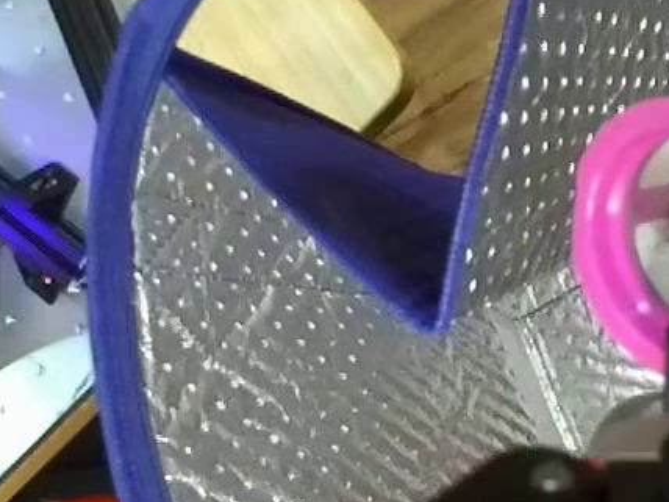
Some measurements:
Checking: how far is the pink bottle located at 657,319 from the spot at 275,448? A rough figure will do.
about 249 millimeters
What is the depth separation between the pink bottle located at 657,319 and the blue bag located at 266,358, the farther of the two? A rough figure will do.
about 246 millimeters
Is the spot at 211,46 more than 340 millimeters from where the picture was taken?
yes
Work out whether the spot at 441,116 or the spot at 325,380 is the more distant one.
the spot at 441,116
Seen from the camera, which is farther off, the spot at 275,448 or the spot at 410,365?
the spot at 410,365
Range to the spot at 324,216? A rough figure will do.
about 358 millimeters
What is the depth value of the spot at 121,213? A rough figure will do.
about 364 millimeters
